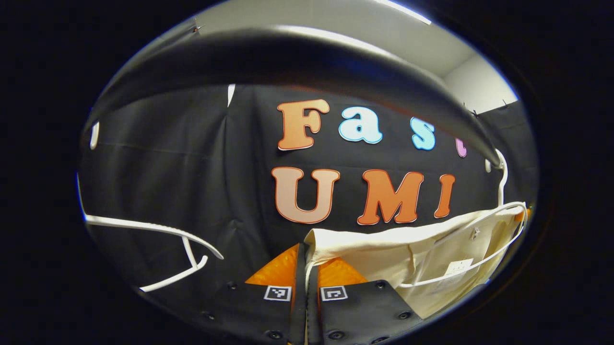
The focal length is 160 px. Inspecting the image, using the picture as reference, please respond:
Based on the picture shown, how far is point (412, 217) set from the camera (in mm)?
596

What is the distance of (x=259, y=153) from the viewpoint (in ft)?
2.605

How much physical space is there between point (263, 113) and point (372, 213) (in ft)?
2.770

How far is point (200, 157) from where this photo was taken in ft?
2.010

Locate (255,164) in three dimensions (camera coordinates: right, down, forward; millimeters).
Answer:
(-271, -62, 795)

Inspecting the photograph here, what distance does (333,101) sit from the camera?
0.749m

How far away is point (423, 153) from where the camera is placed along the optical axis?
0.611 metres

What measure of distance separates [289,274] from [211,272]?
798mm

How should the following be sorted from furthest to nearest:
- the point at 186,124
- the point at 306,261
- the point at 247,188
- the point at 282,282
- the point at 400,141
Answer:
the point at 247,188, the point at 400,141, the point at 186,124, the point at 306,261, the point at 282,282

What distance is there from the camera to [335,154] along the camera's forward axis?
2.321 ft

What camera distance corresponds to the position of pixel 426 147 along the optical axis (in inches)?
24.65

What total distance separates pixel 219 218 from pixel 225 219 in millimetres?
38

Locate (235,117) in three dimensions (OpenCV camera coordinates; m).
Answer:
(-0.429, -0.397, 0.801)

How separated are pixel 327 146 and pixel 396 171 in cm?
36.5

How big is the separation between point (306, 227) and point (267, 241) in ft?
0.858

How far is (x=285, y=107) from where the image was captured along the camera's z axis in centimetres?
78.2

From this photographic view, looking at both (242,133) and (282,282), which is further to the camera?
(242,133)

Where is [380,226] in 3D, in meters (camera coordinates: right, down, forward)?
(0.358, 0.284, 0.635)

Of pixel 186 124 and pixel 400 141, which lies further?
pixel 400 141

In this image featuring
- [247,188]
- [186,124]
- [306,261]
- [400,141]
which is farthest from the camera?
[247,188]

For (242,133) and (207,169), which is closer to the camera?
(207,169)

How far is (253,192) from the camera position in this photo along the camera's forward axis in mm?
788

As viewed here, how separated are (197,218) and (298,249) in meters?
0.671
